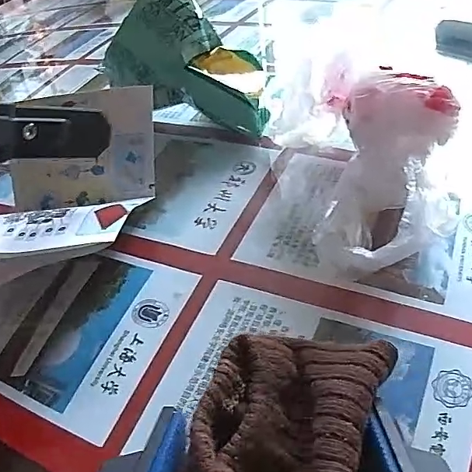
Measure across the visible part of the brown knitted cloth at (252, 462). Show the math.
True size ≈ 3.9 cm
Edges: (188, 457), (356, 471)
Apparent size = √((356 − 188)² + (471 − 457)²) = 169 px
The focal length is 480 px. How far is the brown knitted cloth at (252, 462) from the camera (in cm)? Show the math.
Distance from the camera = focal length × true size ÷ apparent size = 480 × 3.9 ÷ 169 = 11.1 cm
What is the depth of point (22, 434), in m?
0.135
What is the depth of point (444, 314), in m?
0.153
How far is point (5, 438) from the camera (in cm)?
13.4
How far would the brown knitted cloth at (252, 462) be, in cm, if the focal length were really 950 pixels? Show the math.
Distance from the camera = focal length × true size ÷ apparent size = 950 × 3.9 ÷ 169 = 21.9 cm
